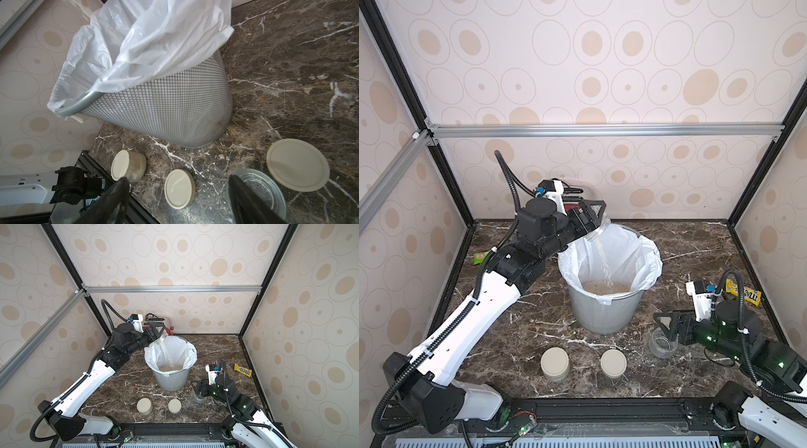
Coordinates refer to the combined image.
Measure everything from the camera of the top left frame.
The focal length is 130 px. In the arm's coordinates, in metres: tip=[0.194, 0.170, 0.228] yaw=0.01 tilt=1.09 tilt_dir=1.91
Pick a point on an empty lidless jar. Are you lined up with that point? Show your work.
Empty lidless jar: at (260, 189)
Going straight down, the gripper lands at: (237, 187)
Offset right in the image ≈ 0.039 m
Offset up in the image ≈ -0.003 m
Image right, in the arm's axes = (cos(yaw), sin(yaw)) = (cos(0.01), sin(0.01)) = (1.000, 0.010)
Image up, in the arm's axes = (-sin(yaw), cos(yaw)) = (-0.010, 1.000)
Move = offset right * image right + offset up * image up = 0.039 * (1.000, 0.010) + (-0.003) * (-0.010, 1.000) = (0.039, -0.003) m
Goal = tip + move = (0.194, 0.170) + (0.039, -0.003) = (0.233, 0.167) m
Distance to move = sqrt(0.039^2 + (-0.003)^2) = 0.039 m
Lined up (within 0.02 m)? 0.039 >= 0.02, so no
